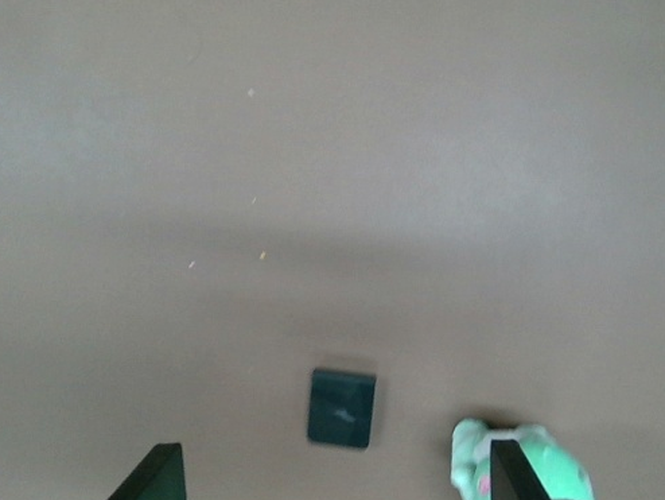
At what distance from the camera does pixel [160, 175] appear in cm? A rough figure will do. -> 61
is pixel [89, 473] further away than 40 centimetres from cam
Answer yes or no. -> yes
How do pixel [136, 414] and pixel [640, 369] compare, which is closer to the camera? -> pixel [640, 369]
What depth does the camera see pixel [408, 282] at in cm? A rough figure will do. -> 57
What's the camera's distance to pixel [370, 345] in cm? A rough figure will do. -> 58
Is pixel [575, 188] less than 35 centimetres from the camera? Answer yes or no. -> no
